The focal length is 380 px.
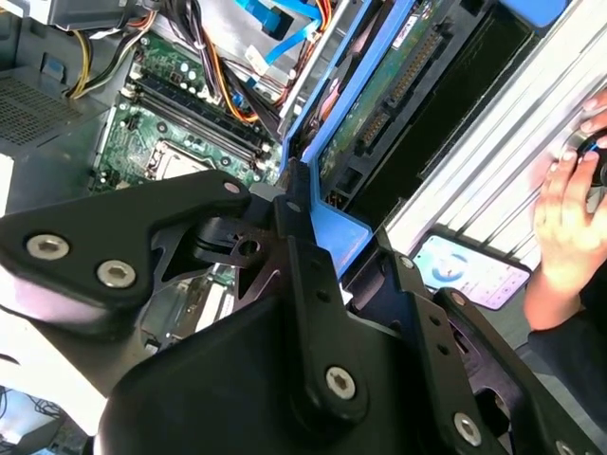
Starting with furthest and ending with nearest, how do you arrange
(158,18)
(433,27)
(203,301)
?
(203,301) → (158,18) → (433,27)

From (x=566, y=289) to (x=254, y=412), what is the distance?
0.580m

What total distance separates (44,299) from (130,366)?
1.8 cm

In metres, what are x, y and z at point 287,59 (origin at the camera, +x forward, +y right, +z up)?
(0.346, -0.013, 0.153)

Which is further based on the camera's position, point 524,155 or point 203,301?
point 203,301

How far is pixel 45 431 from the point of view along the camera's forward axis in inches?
74.75

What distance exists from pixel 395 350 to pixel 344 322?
18mm

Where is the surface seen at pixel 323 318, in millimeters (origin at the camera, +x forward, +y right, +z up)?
(78, 4, -19)

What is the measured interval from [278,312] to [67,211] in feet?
0.157

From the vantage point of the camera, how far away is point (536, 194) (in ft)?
1.449

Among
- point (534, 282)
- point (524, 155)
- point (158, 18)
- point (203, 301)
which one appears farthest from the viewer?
point (534, 282)

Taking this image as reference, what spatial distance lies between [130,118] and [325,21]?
9.16 inches

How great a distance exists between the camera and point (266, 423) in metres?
0.061

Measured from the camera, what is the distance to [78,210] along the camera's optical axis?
0.076 m

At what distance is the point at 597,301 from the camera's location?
0.565m

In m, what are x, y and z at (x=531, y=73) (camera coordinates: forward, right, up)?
(0.374, 0.231, 0.152)

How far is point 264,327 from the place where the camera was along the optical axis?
78 millimetres

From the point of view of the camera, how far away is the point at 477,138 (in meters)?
0.411

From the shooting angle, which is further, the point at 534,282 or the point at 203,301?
the point at 534,282

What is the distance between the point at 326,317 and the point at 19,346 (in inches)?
2.23

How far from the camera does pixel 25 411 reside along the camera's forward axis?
1.902 m

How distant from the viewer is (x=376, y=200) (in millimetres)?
135

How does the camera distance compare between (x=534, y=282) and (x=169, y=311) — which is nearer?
(x=169, y=311)
